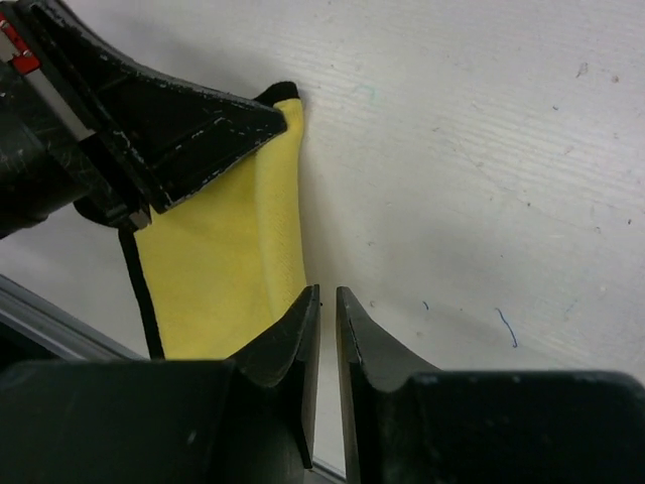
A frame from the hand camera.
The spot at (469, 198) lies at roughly 0.213 m from the camera.
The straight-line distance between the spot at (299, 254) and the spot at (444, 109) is 0.113 m.
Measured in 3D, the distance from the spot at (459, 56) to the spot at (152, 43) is 0.197 m.
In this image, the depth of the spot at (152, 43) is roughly 0.261 m.
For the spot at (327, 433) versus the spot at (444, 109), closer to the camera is the spot at (444, 109).
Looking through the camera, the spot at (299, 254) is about 0.231 m away.
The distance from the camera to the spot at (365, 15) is 0.217 m.
